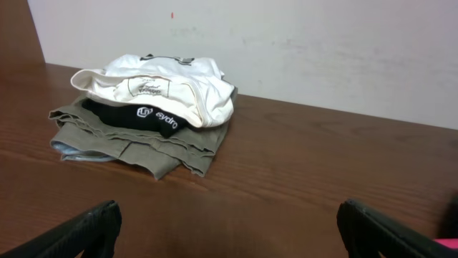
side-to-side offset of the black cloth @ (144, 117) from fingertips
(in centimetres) The sideways correction needed to align the end effector with the black cloth @ (144, 117) is 12.4 cm to the left.
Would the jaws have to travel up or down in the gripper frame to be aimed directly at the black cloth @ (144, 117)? In gripper coordinates, the vertical direction toward the black cloth @ (144, 117) is down.
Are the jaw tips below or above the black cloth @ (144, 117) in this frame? The jaw tips appear below the black cloth @ (144, 117) in the frame.
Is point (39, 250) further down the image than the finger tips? Yes.
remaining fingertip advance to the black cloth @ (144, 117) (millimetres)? Along where the gripper points, the separation between its tips and the black cloth @ (144, 117) is 234 mm.
